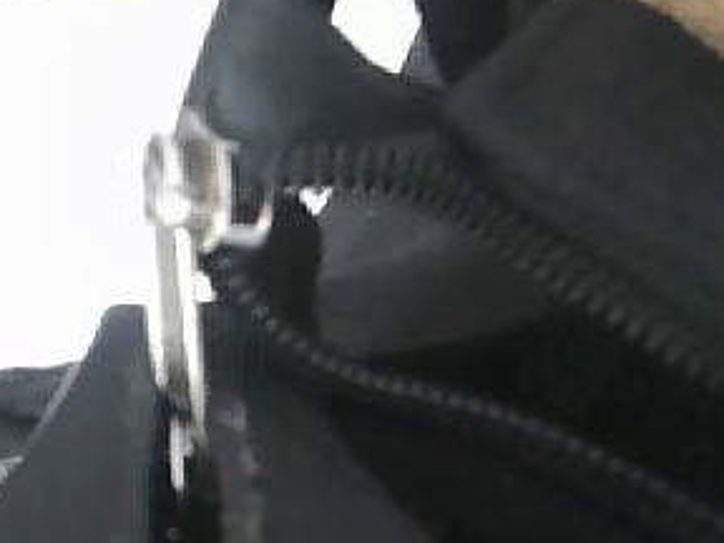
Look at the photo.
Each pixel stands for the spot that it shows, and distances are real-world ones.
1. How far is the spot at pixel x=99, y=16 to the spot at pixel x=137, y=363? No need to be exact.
288 millimeters
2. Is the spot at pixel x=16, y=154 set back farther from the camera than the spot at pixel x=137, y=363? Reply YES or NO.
YES
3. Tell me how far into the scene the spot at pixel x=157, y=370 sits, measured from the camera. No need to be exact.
102 millimeters
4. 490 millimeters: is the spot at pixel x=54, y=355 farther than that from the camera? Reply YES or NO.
NO
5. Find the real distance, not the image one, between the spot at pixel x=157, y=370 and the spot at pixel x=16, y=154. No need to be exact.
300 millimeters
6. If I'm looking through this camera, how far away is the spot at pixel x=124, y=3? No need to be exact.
366 millimeters
